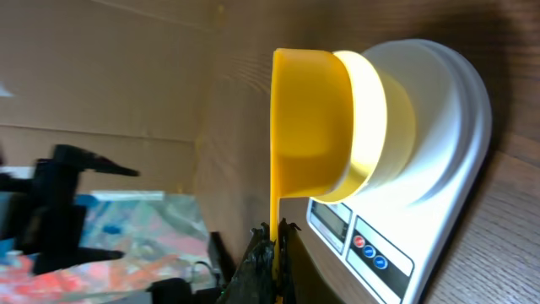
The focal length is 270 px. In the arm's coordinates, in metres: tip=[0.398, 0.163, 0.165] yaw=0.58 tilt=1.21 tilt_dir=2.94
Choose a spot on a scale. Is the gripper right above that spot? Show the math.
Scale: at (385, 229)
Going straight down, the gripper lands at: (512, 244)
Error right in the image ≈ -0.079 m
Error up in the image ≈ 0.009 m
Image right, in the arm's axes = (cos(yaw), sin(yaw)) = (cos(0.58), sin(0.58)) = (0.836, 0.548)
Image up, in the arm's axes = (-sin(yaw), cos(yaw)) = (-0.548, 0.836)
Move = error right × image right + error up × image up = -0.079 × (0.836, 0.548) + 0.009 × (-0.548, 0.836) = (-0.071, -0.036) m
Goal = tip + move = (0.398, 0.163) + (-0.071, -0.036) = (0.327, 0.127) m
Length of the move = √((-0.071)² + (-0.036)²) = 0.080 m
Lined up (within 0.02 m)? 0.080 ≥ 0.02, so no
